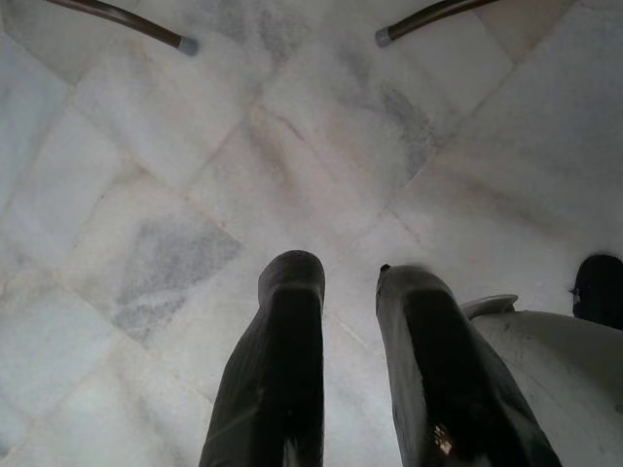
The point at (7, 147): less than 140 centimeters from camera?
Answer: Yes
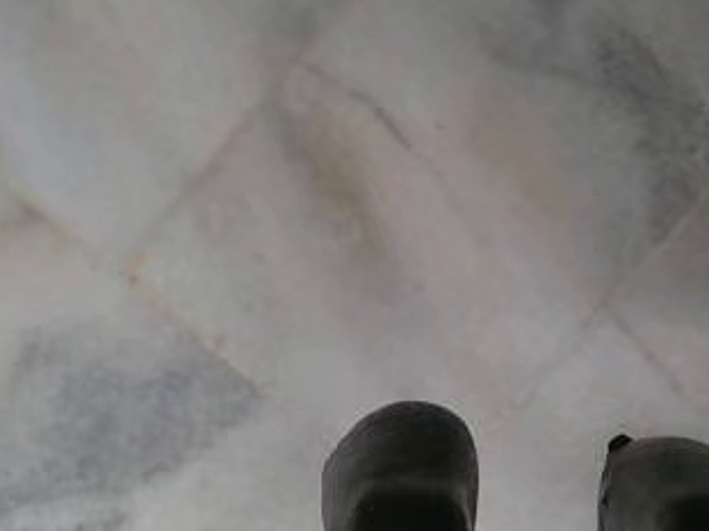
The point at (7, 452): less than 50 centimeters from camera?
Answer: No
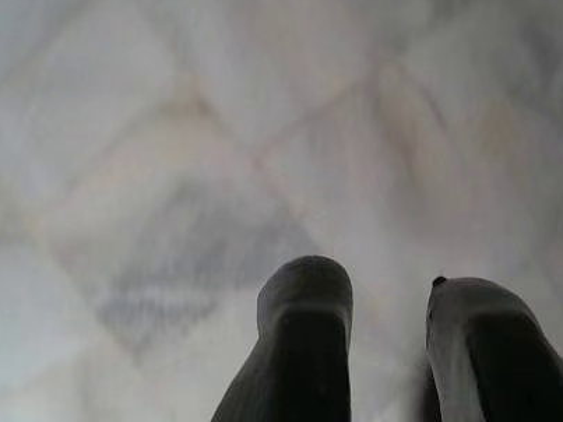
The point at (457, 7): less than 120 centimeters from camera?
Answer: Yes
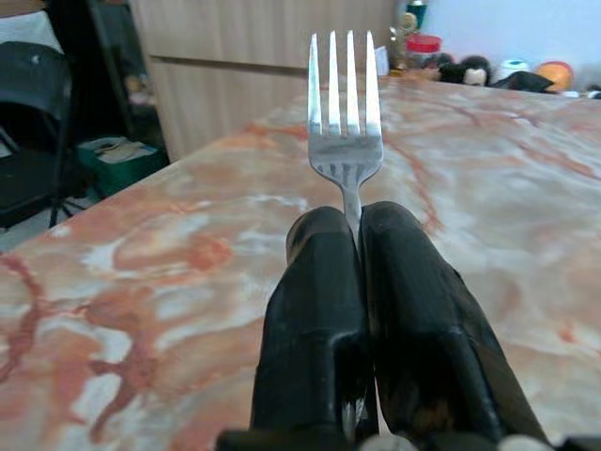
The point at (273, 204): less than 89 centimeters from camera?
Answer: Yes
